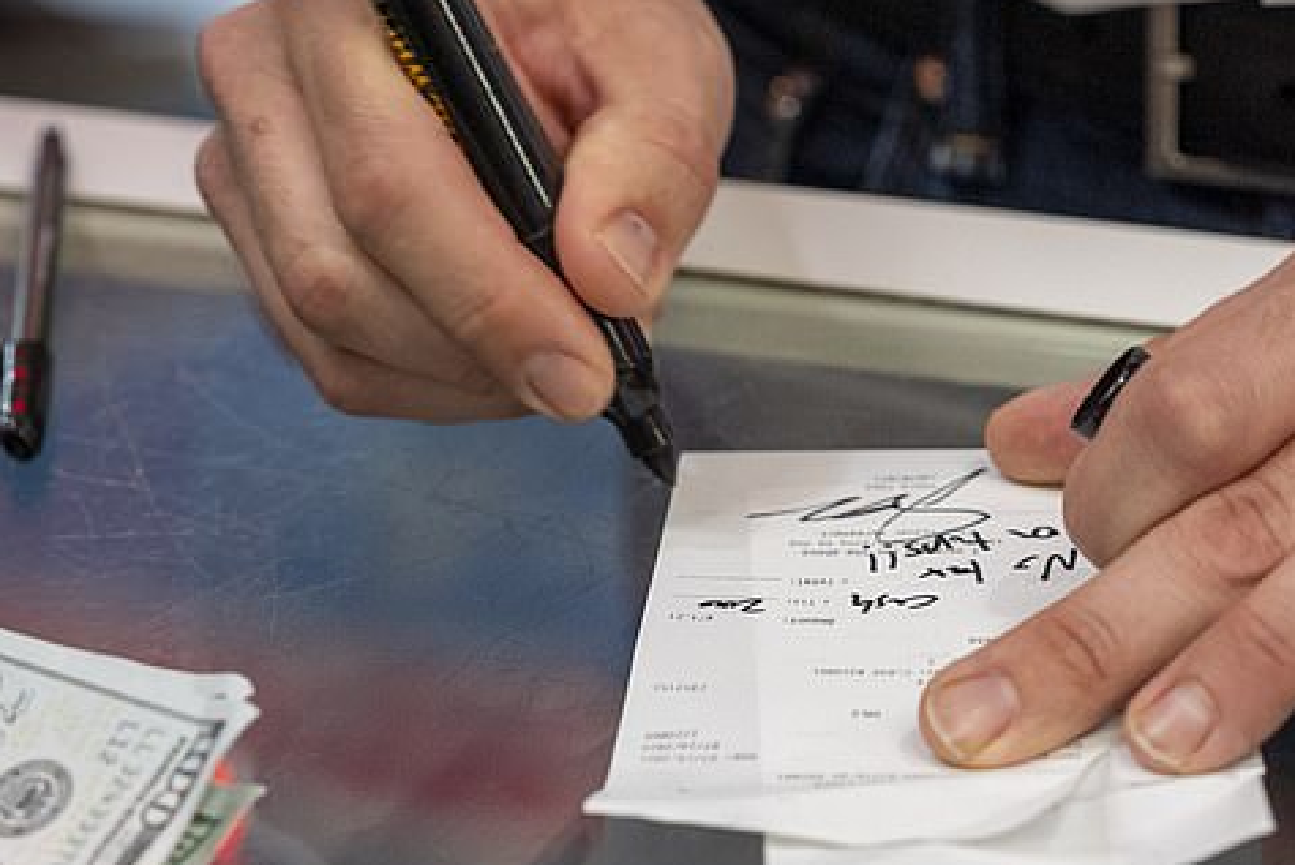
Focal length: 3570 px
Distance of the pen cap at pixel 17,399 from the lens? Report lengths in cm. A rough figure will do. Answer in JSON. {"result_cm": 100}
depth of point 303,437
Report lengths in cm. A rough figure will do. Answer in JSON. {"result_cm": 100}
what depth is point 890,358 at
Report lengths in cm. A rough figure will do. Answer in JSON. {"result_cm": 102}
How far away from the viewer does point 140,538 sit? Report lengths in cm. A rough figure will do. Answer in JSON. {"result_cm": 94}
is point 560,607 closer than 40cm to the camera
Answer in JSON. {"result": false}
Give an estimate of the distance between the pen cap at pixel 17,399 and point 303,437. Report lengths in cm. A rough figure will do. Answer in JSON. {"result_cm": 8}
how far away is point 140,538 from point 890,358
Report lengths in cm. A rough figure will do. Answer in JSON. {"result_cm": 23}
